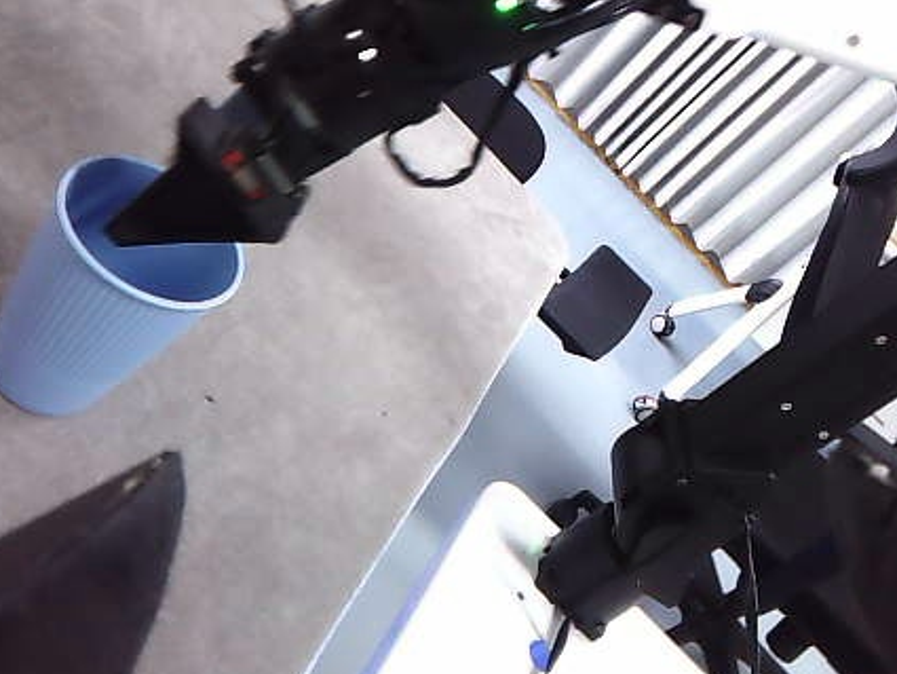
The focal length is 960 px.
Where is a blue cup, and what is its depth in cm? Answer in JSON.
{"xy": [91, 309], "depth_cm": 39.0}
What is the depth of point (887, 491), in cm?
11.5
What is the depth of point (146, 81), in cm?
65.3
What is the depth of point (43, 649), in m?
0.098
